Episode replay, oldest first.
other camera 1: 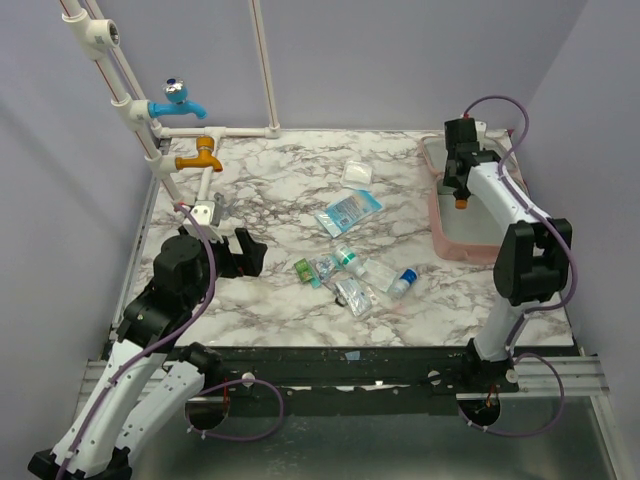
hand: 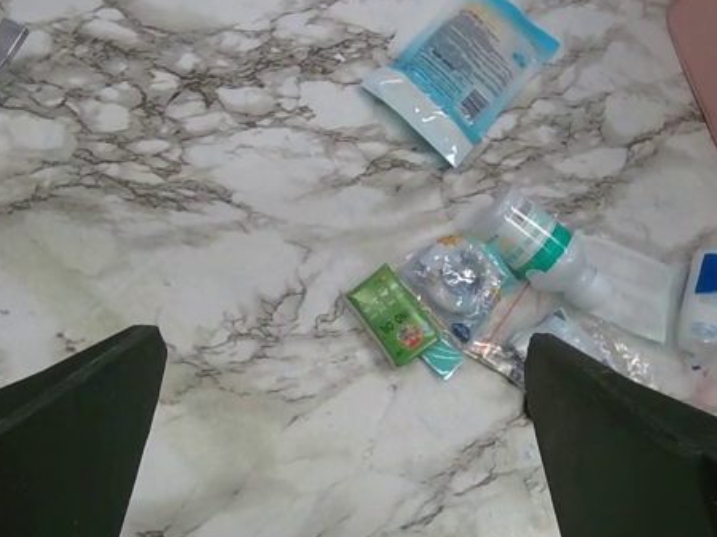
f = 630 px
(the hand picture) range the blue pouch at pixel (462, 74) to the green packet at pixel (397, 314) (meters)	0.207
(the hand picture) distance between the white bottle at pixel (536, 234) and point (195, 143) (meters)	0.237
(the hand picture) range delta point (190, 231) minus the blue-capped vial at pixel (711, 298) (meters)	-0.065
